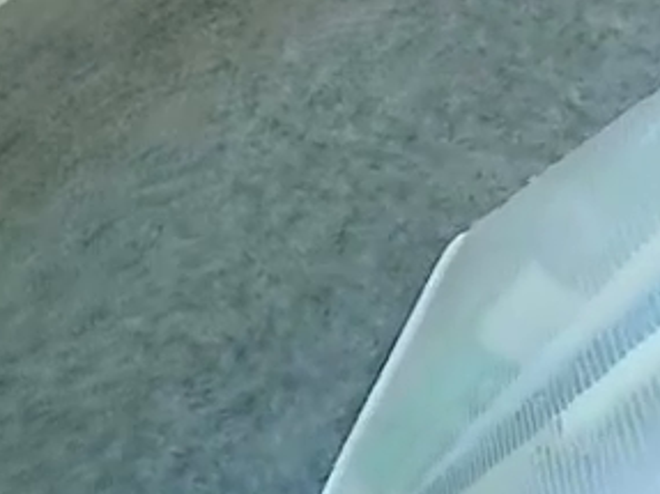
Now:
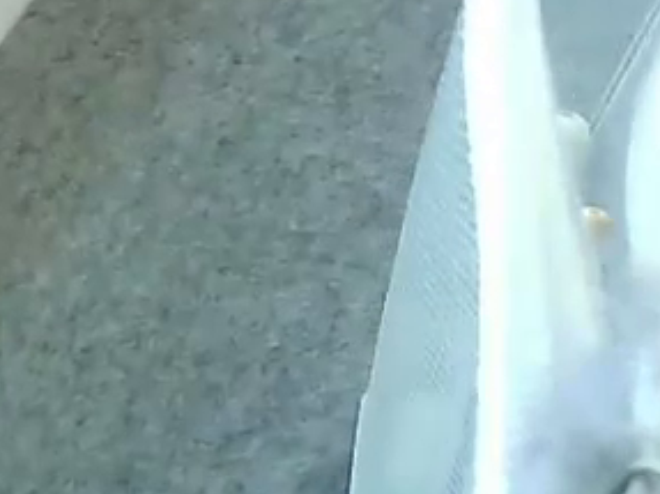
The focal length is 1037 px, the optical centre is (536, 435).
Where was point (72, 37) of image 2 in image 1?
out of view
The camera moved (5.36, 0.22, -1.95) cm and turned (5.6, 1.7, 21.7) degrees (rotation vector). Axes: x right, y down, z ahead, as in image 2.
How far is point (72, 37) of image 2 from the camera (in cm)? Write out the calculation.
In image 1: out of view, so can't triangulate
Depth ≈ 46.6 cm
